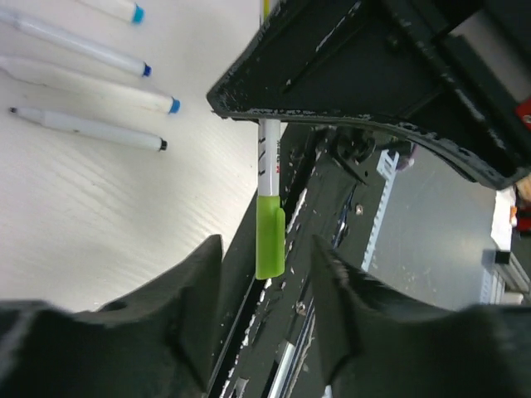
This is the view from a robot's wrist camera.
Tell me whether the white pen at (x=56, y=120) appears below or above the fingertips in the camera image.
above
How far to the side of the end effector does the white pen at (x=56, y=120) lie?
left: 11.8 centimetres
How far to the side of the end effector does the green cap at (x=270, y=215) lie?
right: 0.2 centimetres
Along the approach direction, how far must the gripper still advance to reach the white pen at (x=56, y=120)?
7.0 centimetres
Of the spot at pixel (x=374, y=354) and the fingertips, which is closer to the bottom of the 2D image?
the spot at pixel (x=374, y=354)
